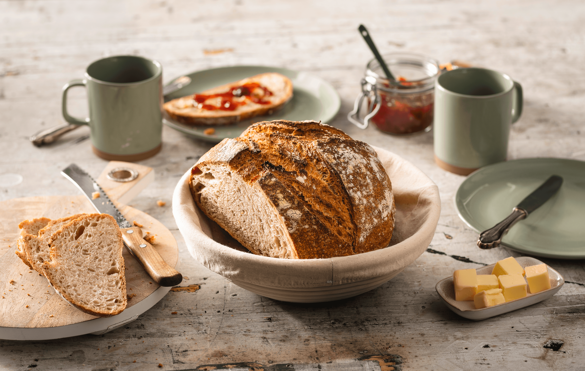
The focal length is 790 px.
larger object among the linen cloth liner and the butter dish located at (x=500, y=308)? the linen cloth liner
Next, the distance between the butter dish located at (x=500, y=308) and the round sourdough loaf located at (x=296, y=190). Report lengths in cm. approx. 20.1 centimeters
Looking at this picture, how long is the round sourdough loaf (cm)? approx. 18.0 centimeters
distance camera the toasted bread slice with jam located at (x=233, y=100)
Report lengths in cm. approx. 98.6 centimeters
